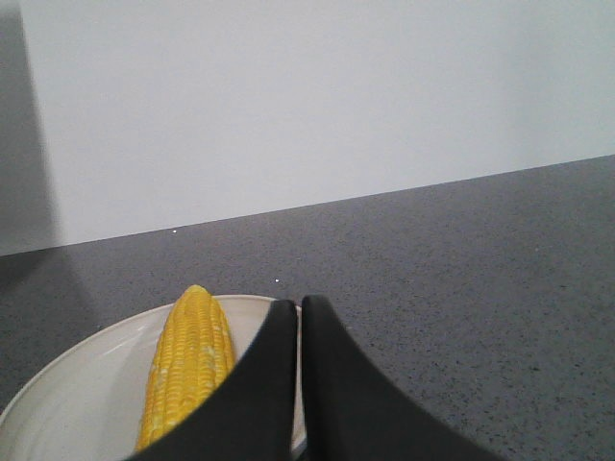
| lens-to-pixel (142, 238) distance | 632 mm |
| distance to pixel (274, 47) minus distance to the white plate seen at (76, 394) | 297 mm |
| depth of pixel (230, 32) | 591 mm |
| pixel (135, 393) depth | 299 mm |
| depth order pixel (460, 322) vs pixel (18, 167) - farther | Pixel (18, 167) |
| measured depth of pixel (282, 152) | 634 mm |
